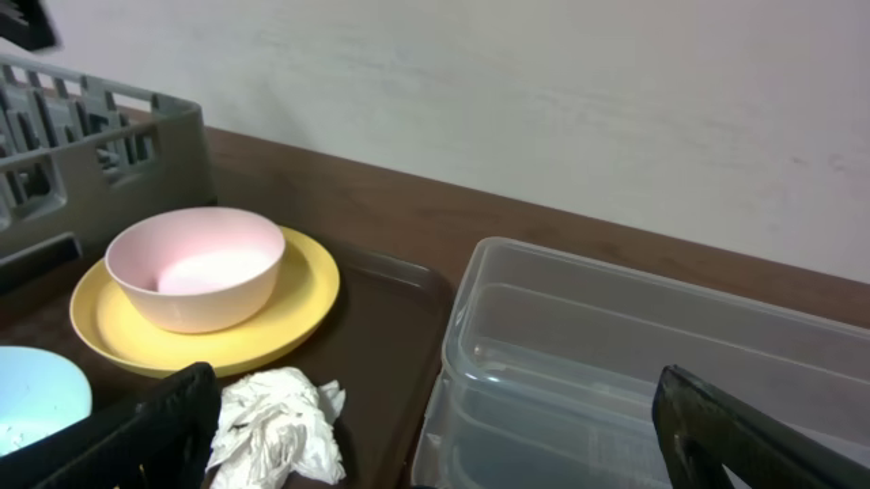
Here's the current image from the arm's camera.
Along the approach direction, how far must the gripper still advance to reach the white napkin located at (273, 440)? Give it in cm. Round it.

Around 9 cm to go.

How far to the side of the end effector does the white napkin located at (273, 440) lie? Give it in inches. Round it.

Probably 3 in to the left.

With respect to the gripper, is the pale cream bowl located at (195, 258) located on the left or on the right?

Should be left.

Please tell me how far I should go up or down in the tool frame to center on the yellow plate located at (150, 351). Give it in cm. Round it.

The gripper's vertical error to the yellow plate located at (150, 351), expressed in its own frame, is 11 cm down.

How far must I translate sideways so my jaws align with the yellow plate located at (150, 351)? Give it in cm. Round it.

Around 19 cm to the left.

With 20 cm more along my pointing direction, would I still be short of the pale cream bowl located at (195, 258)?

yes

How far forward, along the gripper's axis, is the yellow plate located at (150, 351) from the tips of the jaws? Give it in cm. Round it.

16 cm more.

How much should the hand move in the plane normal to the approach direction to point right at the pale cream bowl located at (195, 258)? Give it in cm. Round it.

Move 20 cm to the left and 9 cm down.

